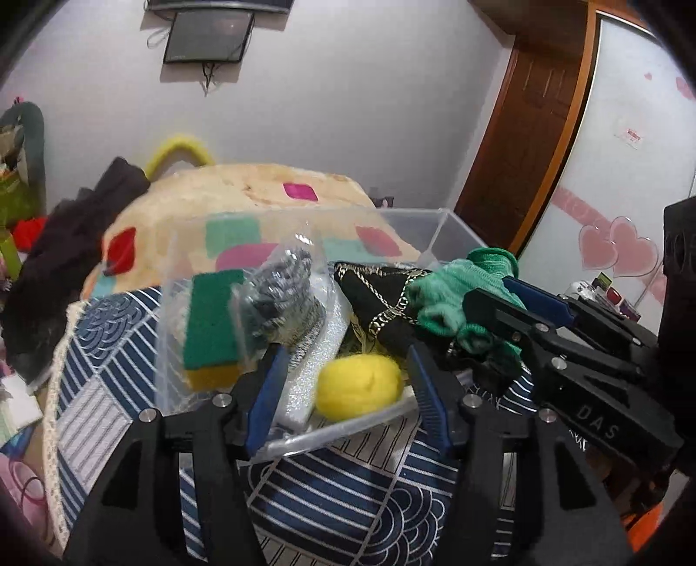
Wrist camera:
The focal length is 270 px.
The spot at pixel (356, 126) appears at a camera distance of one thousand four hundred twenty-nine millimetres.
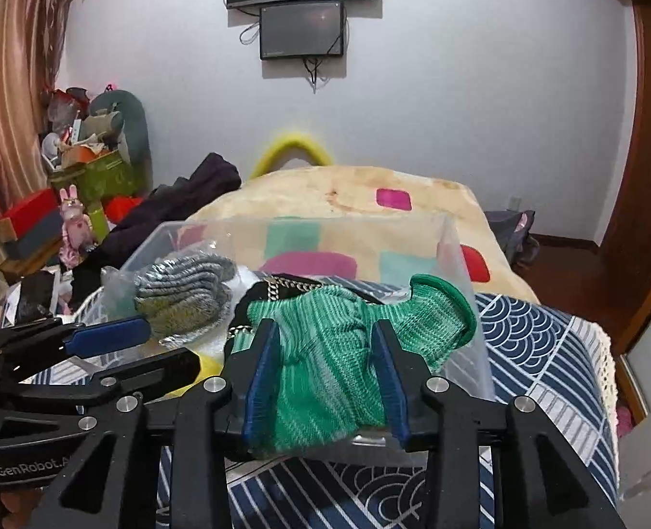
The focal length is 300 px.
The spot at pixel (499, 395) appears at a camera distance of one hundred sixty-five millimetres.
